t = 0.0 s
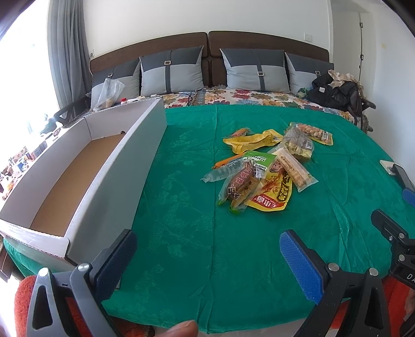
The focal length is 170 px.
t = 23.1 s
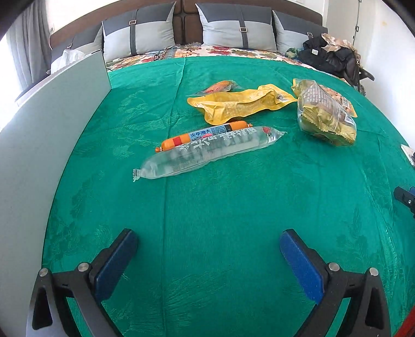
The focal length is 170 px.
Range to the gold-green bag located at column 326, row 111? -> 5.5 in.
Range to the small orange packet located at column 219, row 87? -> 8.6 in.
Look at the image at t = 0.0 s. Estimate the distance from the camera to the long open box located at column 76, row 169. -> 14.6 in.
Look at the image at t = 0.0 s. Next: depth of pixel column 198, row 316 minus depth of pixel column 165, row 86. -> -44.1 in.
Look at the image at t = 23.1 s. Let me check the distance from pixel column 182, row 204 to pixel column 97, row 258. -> 2.9 in.
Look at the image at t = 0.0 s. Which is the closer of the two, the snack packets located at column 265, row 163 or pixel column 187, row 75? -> The snack packets located at column 265, row 163.
